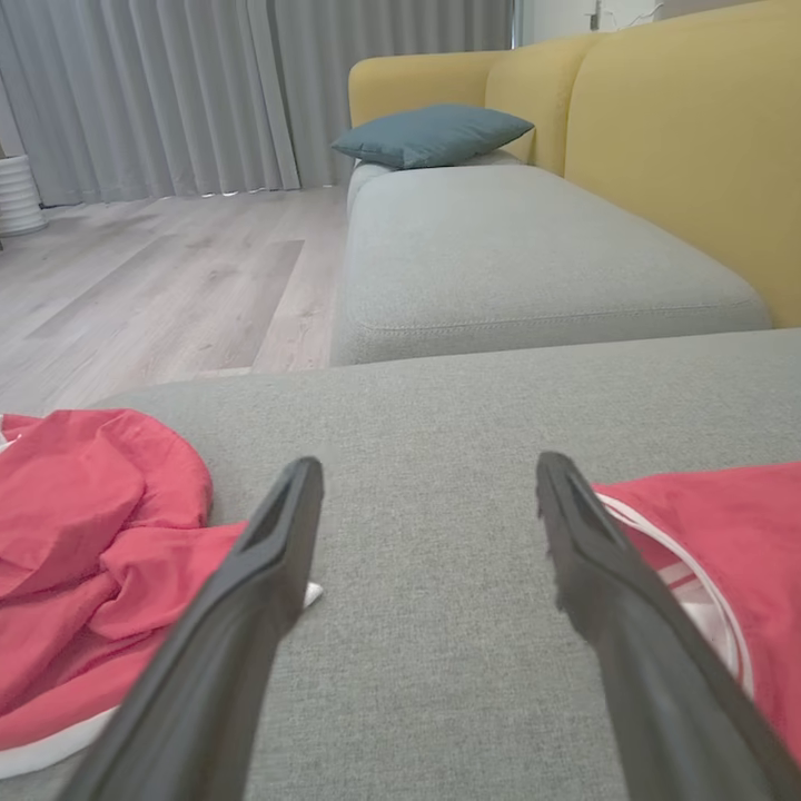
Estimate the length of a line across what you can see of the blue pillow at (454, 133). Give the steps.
Actual size ≈ 65.6 cm
Edges: (333, 148), (532, 124)
Apparent size = √((532 − 333)² + (148 − 124)²) = 200 px
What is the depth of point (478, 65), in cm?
250.6
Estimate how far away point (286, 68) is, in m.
3.212
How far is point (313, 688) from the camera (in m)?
0.223
